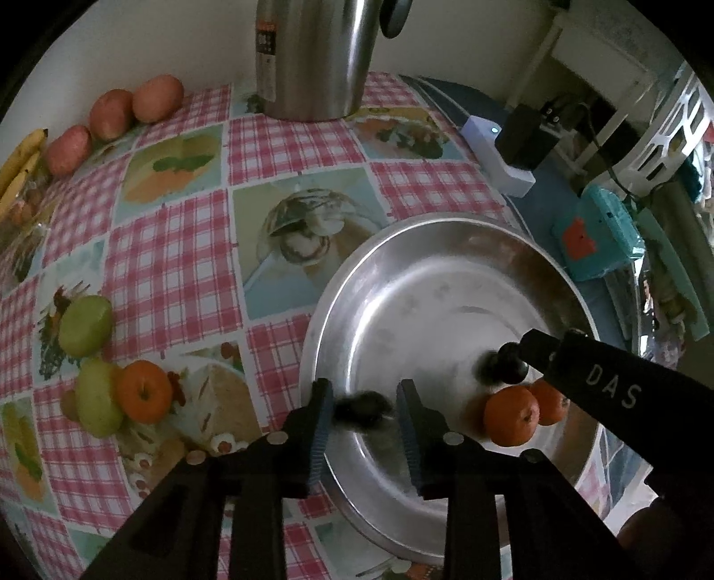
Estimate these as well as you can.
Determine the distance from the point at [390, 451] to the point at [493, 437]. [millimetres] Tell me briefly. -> That's roughly 66 millimetres.
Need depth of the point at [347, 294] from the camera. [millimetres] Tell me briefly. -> The depth is 148 millimetres.
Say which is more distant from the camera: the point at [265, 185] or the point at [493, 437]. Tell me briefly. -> The point at [265, 185], I'd say.
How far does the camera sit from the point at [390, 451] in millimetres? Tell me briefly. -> That's 149 millimetres.
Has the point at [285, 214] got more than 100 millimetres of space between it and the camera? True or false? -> true
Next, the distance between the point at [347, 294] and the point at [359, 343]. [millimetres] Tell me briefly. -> Approximately 34 millimetres.
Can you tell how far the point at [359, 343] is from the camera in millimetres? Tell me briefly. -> It's about 165 millimetres away.
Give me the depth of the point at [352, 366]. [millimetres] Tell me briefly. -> The camera is 160 millimetres from the point at [352, 366].
